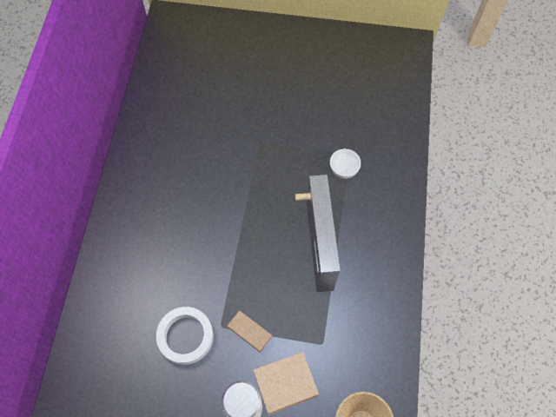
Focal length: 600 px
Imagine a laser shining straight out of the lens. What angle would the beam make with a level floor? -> Approximately 66 degrees.
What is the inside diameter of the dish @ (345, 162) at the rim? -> Approximately 2.5 inches.
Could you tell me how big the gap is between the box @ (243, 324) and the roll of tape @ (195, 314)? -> Approximately 1.2 inches.
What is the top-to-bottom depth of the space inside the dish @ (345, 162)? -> Approximately 0.5 inches.
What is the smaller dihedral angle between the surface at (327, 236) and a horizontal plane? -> Approximately 0 degrees.
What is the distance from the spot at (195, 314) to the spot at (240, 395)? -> Approximately 8.4 inches.
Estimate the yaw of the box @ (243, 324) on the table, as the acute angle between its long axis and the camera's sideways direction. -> Approximately 37 degrees.
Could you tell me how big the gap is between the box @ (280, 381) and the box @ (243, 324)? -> Approximately 1.3 inches.
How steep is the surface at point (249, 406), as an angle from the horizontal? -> Approximately 0 degrees.
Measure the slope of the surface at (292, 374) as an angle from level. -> Approximately 0 degrees.
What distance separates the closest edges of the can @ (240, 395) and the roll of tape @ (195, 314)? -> Approximately 3.6 inches.
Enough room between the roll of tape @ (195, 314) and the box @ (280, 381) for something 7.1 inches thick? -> No.
